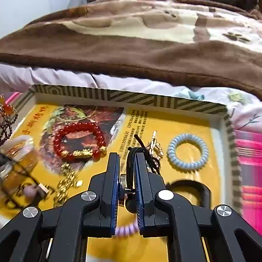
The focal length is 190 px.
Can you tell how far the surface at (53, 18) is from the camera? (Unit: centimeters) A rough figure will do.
The camera is separated from the surface at (53, 18) by 70 centimeters.

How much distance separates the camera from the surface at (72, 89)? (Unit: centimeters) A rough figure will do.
Measured from the camera, the surface at (72, 89) is 29 centimeters away.

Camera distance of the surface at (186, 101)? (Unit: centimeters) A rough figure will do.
The camera is separated from the surface at (186, 101) by 26 centimeters.

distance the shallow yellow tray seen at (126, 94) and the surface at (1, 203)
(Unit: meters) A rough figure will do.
The estimated distance from the surface at (1, 203) to the shallow yellow tray seen at (126, 94) is 0.23 meters.

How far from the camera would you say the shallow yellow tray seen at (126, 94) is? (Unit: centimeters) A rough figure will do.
The camera sees the shallow yellow tray seen at (126, 94) at a depth of 28 centimeters.

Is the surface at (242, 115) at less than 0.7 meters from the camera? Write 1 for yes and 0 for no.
1

